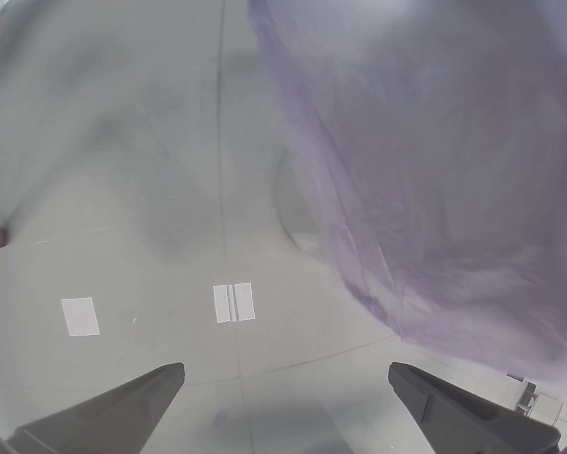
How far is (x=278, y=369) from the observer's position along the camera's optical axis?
9.46 inches

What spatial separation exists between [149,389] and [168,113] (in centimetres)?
25.4

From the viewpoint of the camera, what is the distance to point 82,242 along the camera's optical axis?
17.9 cm

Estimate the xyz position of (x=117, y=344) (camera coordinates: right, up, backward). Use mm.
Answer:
(-185, -122, -181)

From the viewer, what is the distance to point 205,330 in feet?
0.708

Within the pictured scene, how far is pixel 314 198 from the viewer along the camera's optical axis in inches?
10.54

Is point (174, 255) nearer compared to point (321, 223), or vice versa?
point (174, 255)

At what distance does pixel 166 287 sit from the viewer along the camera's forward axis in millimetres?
207

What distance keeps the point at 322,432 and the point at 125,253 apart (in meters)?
0.387

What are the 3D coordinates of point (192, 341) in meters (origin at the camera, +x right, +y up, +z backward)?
(-0.103, -0.125, -0.210)

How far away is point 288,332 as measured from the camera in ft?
0.810

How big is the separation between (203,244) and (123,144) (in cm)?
14.1

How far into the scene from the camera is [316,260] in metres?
0.264

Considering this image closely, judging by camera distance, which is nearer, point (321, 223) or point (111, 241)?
point (111, 241)

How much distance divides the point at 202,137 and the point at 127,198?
4.02 inches

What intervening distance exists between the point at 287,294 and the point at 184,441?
255 mm

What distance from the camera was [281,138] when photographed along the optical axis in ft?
0.844

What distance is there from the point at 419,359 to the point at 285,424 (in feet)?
0.926

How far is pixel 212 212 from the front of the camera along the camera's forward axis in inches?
8.97

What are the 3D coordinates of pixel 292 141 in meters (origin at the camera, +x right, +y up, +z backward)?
(0.011, 0.104, -0.262)
